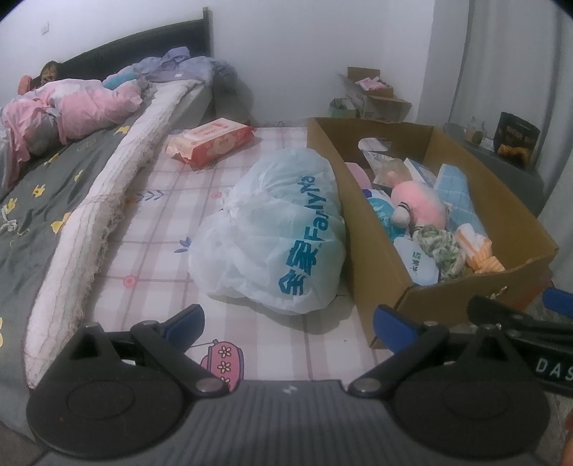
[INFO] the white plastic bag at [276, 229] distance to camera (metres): 0.260
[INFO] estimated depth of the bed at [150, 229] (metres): 0.405
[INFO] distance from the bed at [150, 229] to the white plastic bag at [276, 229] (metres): 0.265
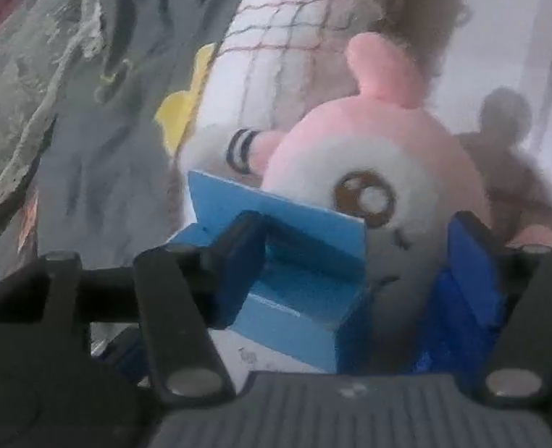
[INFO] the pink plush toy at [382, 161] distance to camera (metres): 0.171
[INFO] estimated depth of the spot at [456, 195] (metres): 0.169
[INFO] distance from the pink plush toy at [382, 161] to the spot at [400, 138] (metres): 0.010
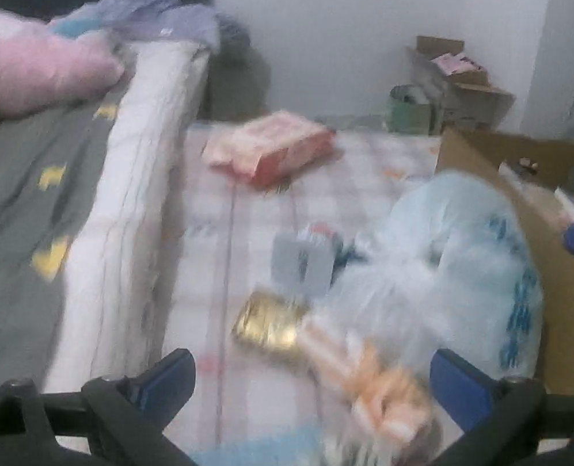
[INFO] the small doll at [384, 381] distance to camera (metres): 0.291
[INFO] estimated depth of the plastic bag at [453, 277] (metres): 0.301
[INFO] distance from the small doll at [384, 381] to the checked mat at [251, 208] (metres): 0.325
